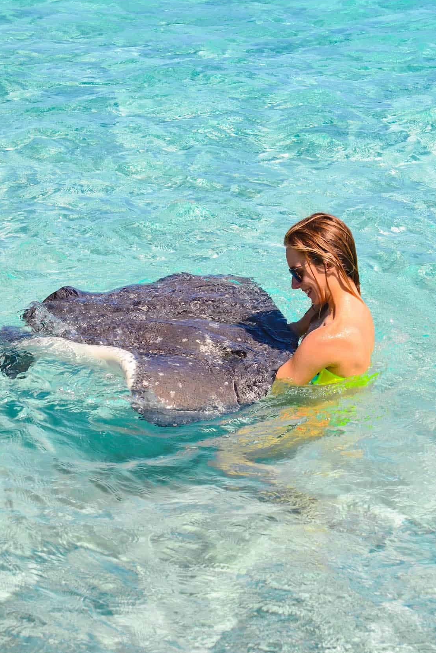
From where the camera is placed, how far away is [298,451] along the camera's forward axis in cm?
434

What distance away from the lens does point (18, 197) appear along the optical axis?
7972mm

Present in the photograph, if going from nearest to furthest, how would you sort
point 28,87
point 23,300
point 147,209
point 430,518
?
1. point 430,518
2. point 23,300
3. point 147,209
4. point 28,87

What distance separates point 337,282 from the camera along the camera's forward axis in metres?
4.51

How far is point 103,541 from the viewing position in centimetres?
358

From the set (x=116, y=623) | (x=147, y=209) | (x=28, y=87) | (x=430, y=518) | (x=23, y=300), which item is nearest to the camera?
(x=116, y=623)

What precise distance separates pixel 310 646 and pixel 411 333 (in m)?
3.23

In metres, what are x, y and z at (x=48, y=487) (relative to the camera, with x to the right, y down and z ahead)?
(-0.86, 0.82, 3.94)

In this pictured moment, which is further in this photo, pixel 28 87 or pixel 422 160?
pixel 28 87

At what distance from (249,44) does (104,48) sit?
2.26 meters

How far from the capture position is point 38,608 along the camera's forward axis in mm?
3145

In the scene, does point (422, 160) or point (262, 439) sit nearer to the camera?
point (262, 439)

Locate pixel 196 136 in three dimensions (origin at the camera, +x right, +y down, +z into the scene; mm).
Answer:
(-251, -2266, 9376)

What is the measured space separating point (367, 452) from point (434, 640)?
56.7 inches

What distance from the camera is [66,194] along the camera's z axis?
26.5ft

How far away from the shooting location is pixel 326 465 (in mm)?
4223

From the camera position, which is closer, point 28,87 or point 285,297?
point 285,297

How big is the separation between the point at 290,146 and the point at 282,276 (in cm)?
310

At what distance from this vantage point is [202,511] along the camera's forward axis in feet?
12.5

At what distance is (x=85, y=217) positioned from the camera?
7635 mm

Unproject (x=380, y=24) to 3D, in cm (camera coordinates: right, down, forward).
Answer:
(276, -512, 1332)

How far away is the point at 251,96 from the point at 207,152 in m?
1.89

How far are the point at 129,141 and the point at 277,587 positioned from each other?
687 centimetres
